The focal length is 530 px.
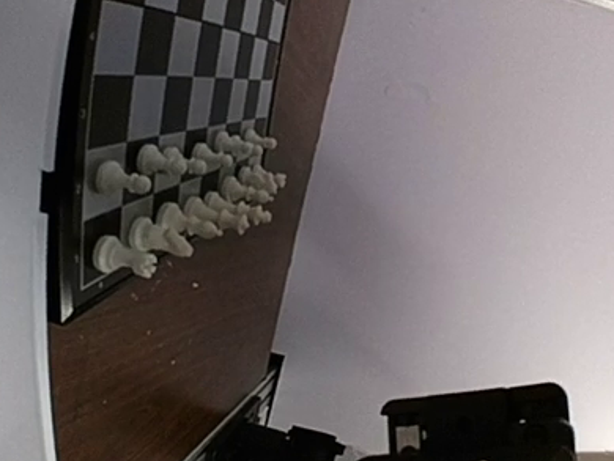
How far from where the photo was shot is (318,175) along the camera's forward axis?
0.832 m

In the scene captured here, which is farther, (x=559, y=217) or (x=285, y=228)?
(x=559, y=217)

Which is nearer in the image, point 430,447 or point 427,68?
point 430,447

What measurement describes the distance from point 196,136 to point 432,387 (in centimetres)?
64.4

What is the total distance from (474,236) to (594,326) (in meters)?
0.253

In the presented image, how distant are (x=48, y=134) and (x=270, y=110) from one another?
12.41 inches

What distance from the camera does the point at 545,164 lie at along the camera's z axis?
773 mm

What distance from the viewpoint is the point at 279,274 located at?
0.719 m

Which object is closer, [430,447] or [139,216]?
[430,447]

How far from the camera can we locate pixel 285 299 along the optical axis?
33.20 inches

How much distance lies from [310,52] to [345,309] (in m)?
0.405

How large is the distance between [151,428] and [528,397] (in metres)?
0.314

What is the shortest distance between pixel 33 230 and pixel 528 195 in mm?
762

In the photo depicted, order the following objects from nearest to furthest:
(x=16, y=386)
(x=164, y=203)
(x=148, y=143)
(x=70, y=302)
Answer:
(x=16, y=386)
(x=70, y=302)
(x=148, y=143)
(x=164, y=203)

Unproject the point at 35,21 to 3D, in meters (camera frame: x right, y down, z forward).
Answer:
(-0.082, -0.064, 0.138)

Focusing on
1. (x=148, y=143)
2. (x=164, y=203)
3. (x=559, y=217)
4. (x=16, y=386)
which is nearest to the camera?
(x=16, y=386)

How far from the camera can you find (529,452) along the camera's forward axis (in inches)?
4.95

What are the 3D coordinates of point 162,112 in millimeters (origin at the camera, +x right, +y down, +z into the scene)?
(-75, -62, 266)

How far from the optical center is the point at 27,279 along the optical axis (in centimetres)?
15.6

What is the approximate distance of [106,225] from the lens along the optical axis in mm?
237

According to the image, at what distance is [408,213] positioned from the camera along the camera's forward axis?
809 mm

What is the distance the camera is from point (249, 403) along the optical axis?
2.274 feet

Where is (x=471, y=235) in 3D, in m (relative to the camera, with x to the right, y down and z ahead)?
(0.255, 0.007, 0.794)
